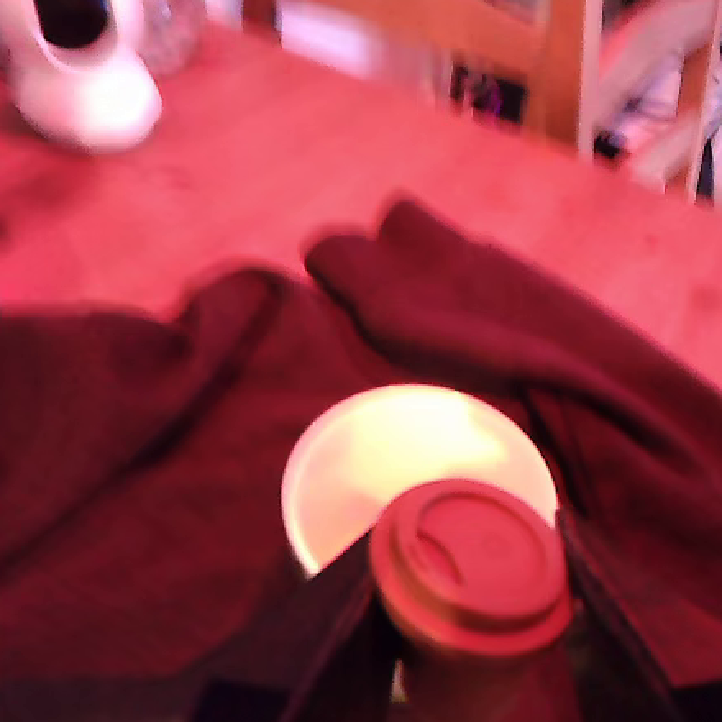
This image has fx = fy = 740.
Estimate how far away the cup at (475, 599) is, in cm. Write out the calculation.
Real span ≈ 2.4 cm
Edges: (392, 621), (567, 575)
Span in pixels = √((567 - 392)² + (621 - 575)²) = 181 px
Depth = focal length · real span / span in pixels = 740 · 2.4 / 181 = 9.8 cm
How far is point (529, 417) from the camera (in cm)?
33.5
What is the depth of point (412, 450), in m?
0.260
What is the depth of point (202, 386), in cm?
31.3
